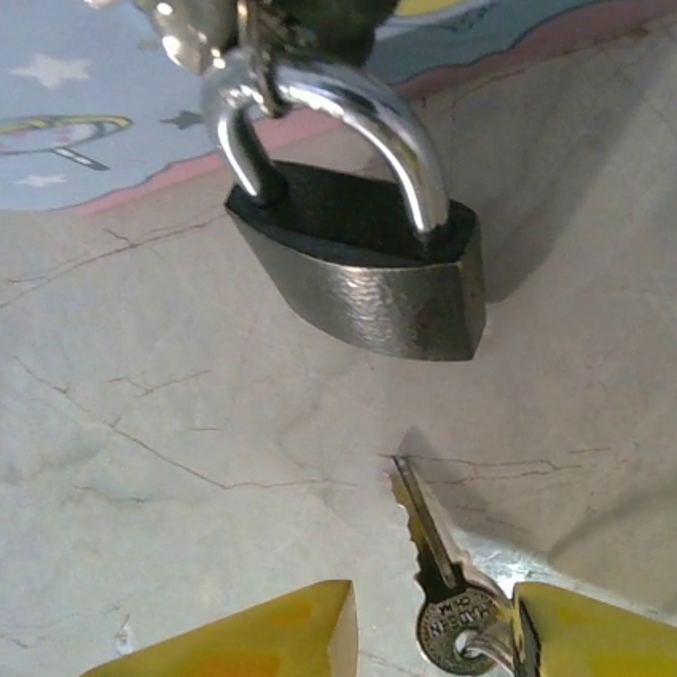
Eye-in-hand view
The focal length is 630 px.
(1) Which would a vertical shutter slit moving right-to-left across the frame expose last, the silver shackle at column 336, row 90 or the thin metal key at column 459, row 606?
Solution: the silver shackle
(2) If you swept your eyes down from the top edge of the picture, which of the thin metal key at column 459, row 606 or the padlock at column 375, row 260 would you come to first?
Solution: the padlock
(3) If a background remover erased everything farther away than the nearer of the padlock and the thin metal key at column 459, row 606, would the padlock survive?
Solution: yes
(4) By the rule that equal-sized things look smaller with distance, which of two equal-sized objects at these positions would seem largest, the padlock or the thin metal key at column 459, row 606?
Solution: the padlock
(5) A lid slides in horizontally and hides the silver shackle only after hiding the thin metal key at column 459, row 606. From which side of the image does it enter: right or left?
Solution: right
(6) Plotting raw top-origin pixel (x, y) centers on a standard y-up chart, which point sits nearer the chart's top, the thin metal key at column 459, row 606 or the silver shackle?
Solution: the thin metal key
